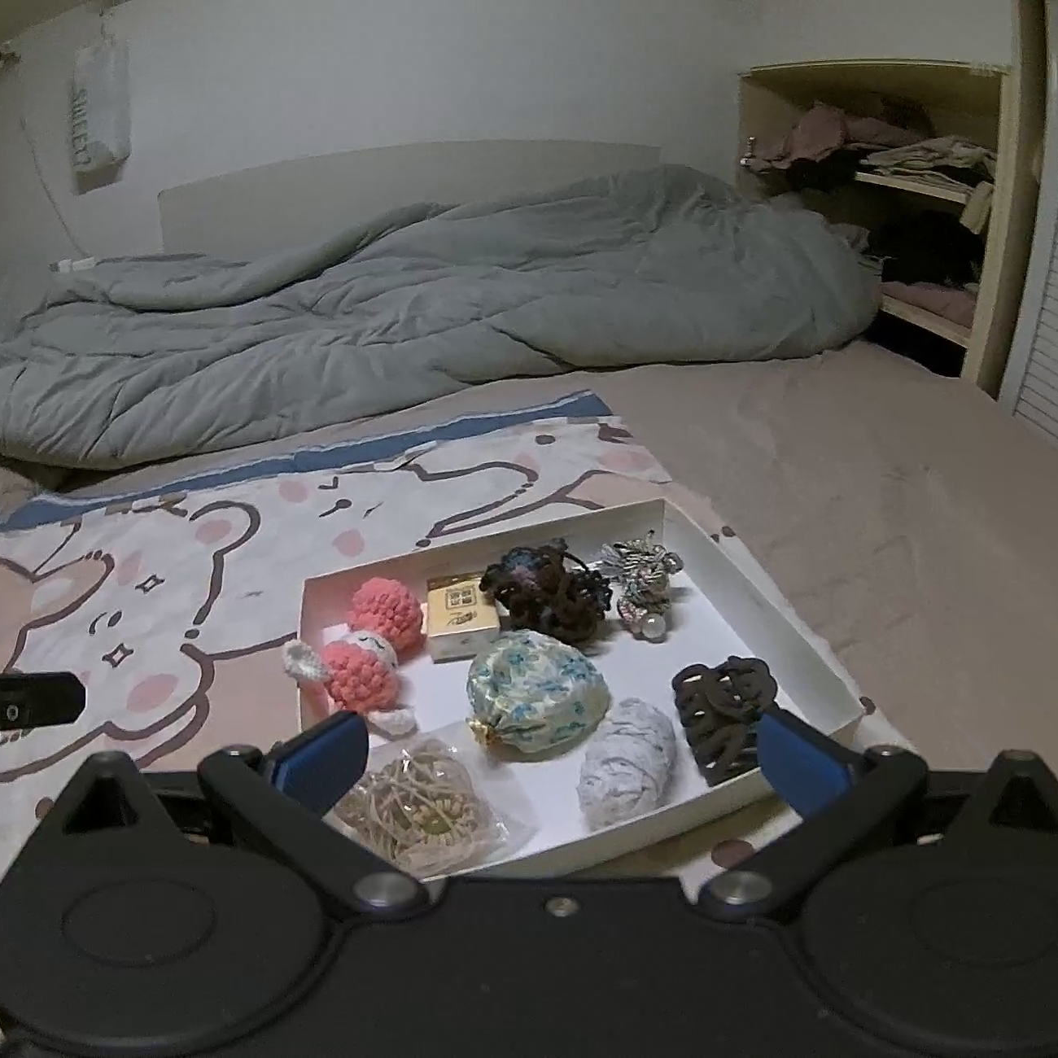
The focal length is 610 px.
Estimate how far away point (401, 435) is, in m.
0.744
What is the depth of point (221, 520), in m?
0.579
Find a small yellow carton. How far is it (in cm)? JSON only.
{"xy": [460, 622], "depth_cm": 42.7}
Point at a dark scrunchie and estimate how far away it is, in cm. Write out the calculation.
Pixel: (550, 589)
Edge pixels: (503, 555), (595, 638)
Size in the image = sqrt((595 - 503)^2 + (638 - 555)^2) = 124 px
Physical size ≈ 8.7 cm
Depth = focal length * physical size / size in the image = 610 * 8.7 / 124 = 42.8 cm
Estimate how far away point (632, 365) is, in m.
0.942
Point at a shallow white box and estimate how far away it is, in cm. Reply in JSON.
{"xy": [748, 608], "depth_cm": 43.0}
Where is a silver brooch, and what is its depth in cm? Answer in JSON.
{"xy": [640, 578], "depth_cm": 44.6}
